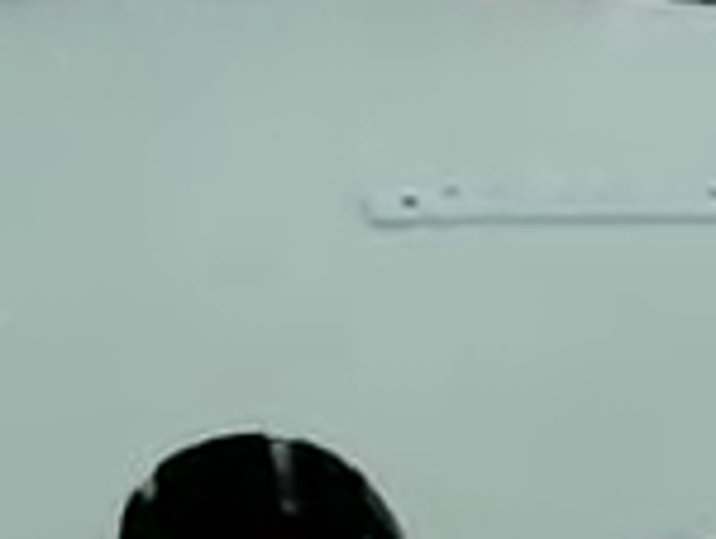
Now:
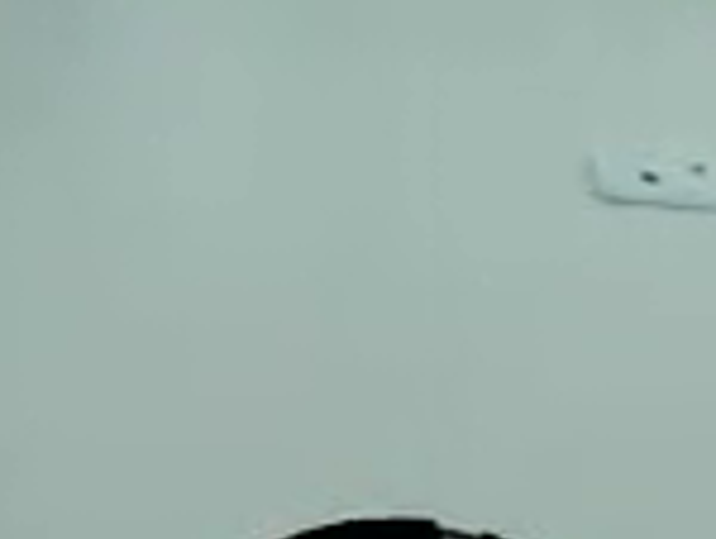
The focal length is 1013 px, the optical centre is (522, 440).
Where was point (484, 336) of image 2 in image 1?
[288, 334]
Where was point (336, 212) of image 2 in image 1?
[162, 250]
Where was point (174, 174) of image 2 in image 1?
[26, 230]
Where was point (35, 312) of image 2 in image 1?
out of view
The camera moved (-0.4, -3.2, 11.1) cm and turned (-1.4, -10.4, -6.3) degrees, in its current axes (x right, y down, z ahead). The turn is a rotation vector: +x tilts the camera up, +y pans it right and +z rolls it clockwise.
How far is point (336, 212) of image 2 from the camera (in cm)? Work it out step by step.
Match in image 1: (162, 250)
Lens distortion: too large to triangulate
Estimated depth ≈ 44.6 cm
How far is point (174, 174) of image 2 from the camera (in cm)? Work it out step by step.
Match in image 1: (26, 230)
Lens distortion: too large to triangulate
Estimated depth ≈ 45.8 cm
